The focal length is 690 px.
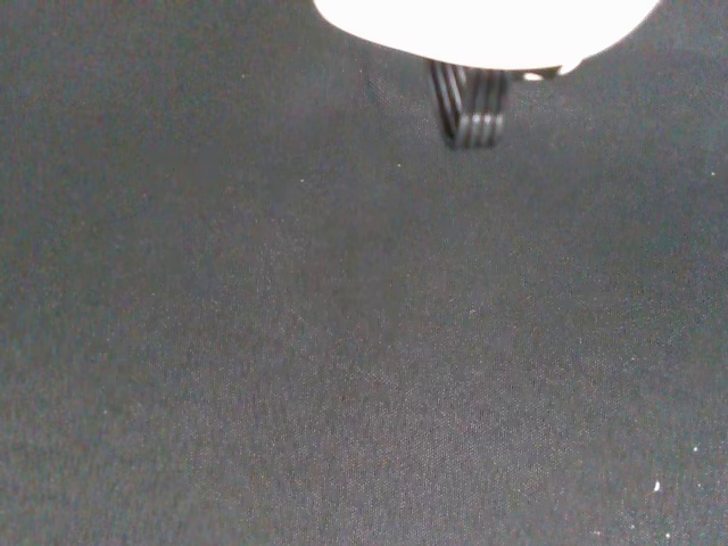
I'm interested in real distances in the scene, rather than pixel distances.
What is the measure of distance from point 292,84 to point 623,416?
0.15m

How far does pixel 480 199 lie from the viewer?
222mm

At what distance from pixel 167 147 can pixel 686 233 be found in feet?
0.55

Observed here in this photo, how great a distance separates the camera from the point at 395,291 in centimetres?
22.2

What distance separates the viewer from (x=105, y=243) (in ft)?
0.72

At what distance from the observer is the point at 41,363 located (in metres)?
0.22

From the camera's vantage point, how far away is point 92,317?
220 mm

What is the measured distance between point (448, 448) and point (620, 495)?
0.06m

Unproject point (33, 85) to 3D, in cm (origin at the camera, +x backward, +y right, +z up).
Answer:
(-21.8, -10.4, 5.9)

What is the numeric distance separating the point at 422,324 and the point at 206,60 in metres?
0.11

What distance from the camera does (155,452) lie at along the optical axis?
0.22 meters

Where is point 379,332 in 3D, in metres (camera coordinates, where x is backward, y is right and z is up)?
(-0.222, 0.004, -0.019)

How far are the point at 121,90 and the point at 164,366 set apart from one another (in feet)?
0.29

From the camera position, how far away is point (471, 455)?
0.733 ft

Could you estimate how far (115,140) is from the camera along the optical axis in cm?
21.9

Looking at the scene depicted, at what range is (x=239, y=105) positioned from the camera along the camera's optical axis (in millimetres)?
220

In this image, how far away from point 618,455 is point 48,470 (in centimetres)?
18.1

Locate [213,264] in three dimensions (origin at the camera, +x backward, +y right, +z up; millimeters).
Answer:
(-221, -49, 3)
